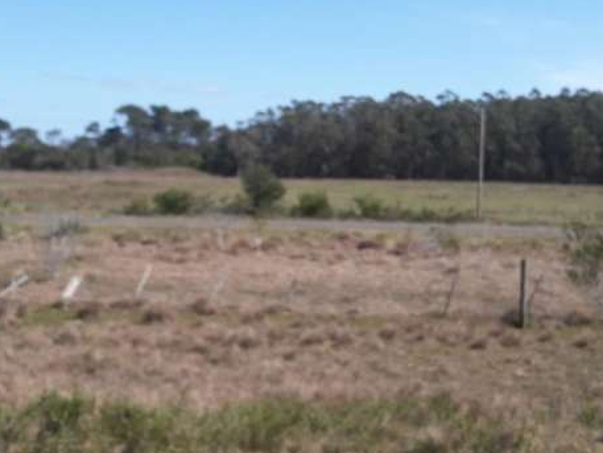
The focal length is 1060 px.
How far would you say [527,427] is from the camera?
8.62 m

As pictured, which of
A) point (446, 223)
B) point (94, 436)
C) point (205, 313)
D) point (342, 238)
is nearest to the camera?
point (94, 436)

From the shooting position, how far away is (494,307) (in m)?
21.1

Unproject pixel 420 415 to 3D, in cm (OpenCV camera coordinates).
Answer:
(101, 160, 903)

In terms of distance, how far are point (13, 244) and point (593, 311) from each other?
19.2 meters

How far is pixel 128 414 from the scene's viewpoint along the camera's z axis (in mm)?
8049

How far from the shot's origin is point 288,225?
45.2 metres

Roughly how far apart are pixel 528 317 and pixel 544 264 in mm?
11277

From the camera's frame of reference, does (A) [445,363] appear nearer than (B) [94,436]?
No

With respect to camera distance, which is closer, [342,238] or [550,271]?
[550,271]

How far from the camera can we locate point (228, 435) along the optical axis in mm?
7815

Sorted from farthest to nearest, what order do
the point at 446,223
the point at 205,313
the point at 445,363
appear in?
the point at 446,223 > the point at 205,313 > the point at 445,363

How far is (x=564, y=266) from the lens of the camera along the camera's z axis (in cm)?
2897

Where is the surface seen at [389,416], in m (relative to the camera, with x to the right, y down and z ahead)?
(0.74, 1.58, 8.87)

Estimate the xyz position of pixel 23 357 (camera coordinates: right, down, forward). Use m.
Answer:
(-3.83, 1.79, 14.76)

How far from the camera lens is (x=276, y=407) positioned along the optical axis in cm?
873

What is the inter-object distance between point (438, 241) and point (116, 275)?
14134mm

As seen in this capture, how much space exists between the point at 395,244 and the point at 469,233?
7617mm

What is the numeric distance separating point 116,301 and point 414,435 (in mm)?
13152

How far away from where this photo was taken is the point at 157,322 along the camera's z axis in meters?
18.9

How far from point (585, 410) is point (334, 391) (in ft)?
9.17

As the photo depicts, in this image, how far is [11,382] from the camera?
1206 cm

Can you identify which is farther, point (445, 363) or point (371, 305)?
point (371, 305)
